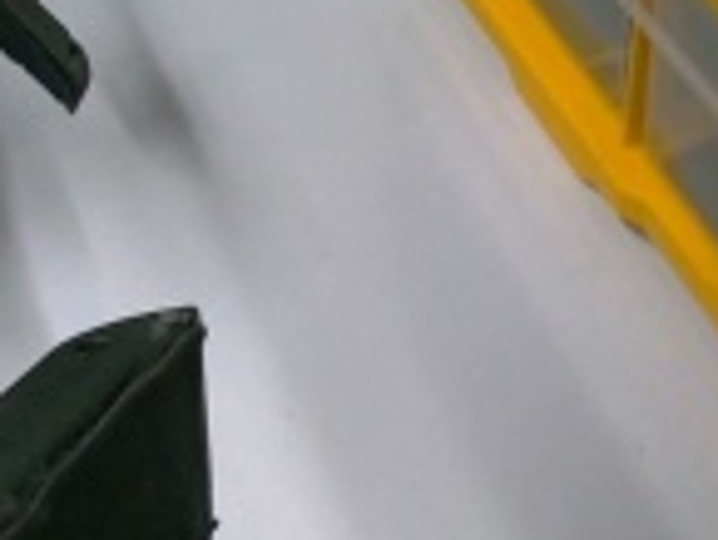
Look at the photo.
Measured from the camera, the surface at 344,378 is 33.4 centimetres away.
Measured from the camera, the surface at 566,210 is 36.1 centimetres away.
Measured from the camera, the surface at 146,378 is 8.5 centimetres away.
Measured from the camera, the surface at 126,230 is 38.1 centimetres away.
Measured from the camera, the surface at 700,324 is 32.6 centimetres away.
